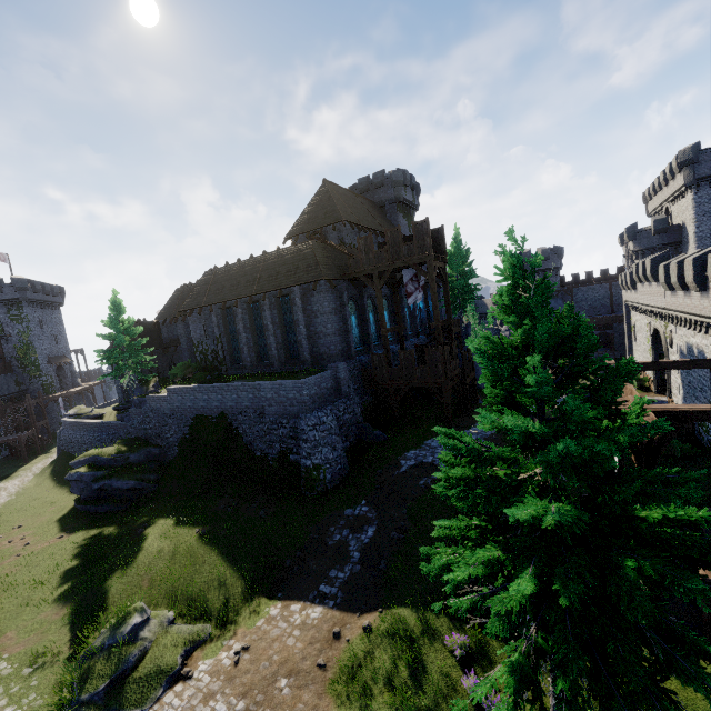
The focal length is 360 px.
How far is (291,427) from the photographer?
68.9 ft

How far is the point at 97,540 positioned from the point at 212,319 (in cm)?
1677

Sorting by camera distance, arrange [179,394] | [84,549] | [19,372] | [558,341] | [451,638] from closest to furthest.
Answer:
1. [558,341]
2. [451,638]
3. [84,549]
4. [179,394]
5. [19,372]

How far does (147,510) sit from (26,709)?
12.2 metres

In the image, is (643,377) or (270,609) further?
(643,377)

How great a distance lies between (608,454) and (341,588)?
1233 centimetres

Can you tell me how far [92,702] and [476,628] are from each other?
12036 mm

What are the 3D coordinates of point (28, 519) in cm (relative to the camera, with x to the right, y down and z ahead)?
(-2406, 1205, 2614)

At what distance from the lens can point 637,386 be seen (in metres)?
35.8

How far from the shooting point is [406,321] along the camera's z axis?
35281mm

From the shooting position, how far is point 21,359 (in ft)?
168

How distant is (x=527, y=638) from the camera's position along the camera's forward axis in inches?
242

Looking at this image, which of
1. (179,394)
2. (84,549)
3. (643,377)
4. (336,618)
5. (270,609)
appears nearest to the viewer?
(336,618)

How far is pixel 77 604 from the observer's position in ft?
51.9

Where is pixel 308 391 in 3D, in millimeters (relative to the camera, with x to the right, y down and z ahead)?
(-2737, 2093, 20609)

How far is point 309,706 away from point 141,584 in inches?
418

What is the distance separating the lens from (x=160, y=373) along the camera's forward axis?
126 ft

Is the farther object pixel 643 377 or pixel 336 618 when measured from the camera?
pixel 643 377

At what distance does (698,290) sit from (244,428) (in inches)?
1059

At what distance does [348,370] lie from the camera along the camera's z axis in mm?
24438

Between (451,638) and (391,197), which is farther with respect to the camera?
(391,197)

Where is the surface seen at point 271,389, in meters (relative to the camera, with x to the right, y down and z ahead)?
(-5.12, 2.07, 21.69)

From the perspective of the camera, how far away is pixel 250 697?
10727 mm
